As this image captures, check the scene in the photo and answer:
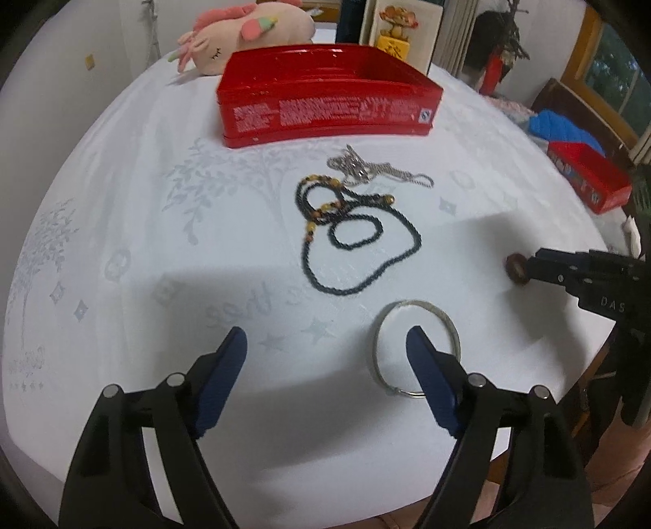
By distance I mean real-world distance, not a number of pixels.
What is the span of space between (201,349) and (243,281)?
0.174 feet

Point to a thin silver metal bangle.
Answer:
[376, 346]

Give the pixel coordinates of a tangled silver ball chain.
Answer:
[366,169]

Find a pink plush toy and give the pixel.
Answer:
(251, 32)

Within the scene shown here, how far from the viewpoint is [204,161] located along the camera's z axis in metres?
0.217

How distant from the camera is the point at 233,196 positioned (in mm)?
194

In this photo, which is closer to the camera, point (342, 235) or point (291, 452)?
point (291, 452)

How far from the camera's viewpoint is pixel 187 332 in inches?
5.48

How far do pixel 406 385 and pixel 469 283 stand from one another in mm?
90

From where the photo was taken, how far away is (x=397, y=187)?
210 millimetres

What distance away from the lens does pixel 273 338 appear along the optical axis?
14.2cm

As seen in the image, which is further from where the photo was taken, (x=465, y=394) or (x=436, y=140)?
(x=436, y=140)

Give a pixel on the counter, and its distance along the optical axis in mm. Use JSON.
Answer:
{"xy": [121, 228], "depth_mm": 176}

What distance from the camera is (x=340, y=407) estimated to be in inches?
4.90

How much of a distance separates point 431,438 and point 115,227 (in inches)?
12.18

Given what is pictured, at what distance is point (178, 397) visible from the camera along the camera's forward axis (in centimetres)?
6.0

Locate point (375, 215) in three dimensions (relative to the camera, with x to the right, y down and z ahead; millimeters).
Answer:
(39, -41, 191)

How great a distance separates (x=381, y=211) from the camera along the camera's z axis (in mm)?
194

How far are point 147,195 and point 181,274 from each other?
11.3 cm

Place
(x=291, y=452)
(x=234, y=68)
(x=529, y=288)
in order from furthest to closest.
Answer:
1. (x=234, y=68)
2. (x=529, y=288)
3. (x=291, y=452)

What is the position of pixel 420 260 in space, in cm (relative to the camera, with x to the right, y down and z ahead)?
(6.9, -0.5, 17.3)
